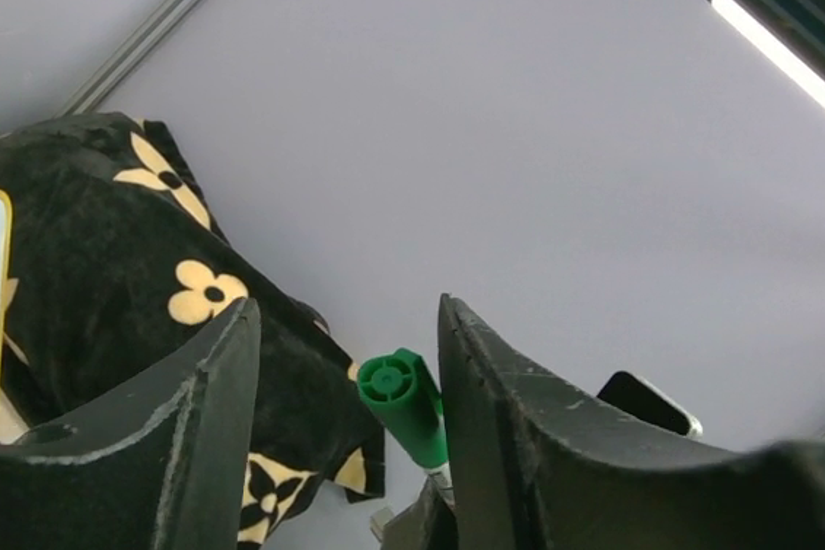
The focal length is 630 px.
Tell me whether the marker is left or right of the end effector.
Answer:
right
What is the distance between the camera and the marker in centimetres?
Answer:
12.7 cm
